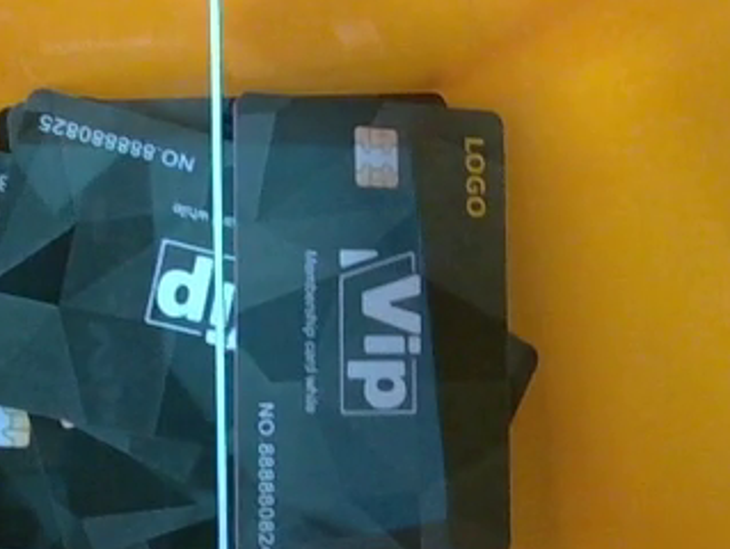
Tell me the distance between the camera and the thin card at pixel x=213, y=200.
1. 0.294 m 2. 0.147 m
2.
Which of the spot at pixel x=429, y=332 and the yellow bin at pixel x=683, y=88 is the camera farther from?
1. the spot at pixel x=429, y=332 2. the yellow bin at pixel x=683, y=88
1.
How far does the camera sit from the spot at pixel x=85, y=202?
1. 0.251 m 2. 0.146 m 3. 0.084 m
2.
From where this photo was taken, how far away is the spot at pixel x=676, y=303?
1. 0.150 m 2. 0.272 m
1.
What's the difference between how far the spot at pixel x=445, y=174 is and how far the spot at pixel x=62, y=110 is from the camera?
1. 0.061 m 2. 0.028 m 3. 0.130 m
2.
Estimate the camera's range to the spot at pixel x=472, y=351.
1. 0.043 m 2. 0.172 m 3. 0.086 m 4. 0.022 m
2.
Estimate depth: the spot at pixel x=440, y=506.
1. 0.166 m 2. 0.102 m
1.
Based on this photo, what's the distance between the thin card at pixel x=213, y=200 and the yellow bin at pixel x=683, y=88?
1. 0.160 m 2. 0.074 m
2.
